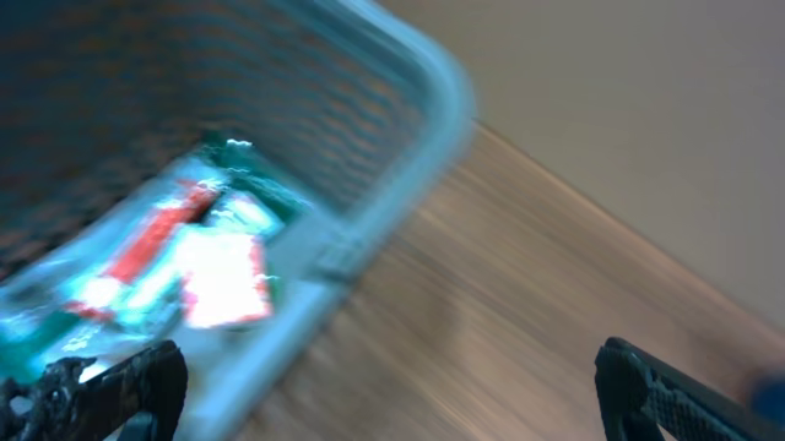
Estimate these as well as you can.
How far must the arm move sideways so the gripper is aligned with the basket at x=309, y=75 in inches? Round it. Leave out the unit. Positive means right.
-3
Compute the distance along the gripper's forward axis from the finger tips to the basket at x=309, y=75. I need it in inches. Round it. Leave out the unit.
12
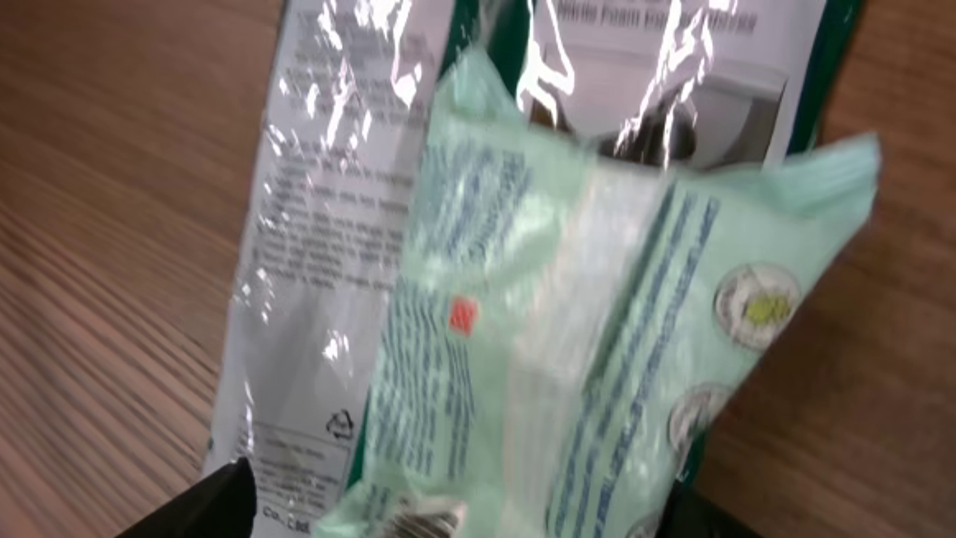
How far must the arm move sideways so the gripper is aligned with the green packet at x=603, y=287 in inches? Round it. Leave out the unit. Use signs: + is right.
+1
